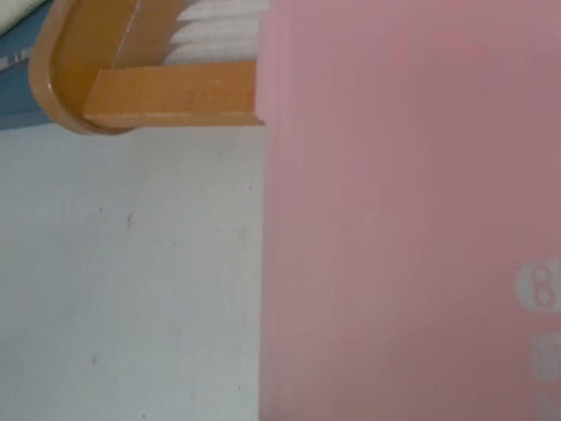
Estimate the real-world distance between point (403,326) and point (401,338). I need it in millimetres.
2 millimetres
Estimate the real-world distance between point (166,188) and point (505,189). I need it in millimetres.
142 millimetres
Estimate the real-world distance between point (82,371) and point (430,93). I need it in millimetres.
159 millimetres
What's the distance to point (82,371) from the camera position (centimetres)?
19.8 centimetres
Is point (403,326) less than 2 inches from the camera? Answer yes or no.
no
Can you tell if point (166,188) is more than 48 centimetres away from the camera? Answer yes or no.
no
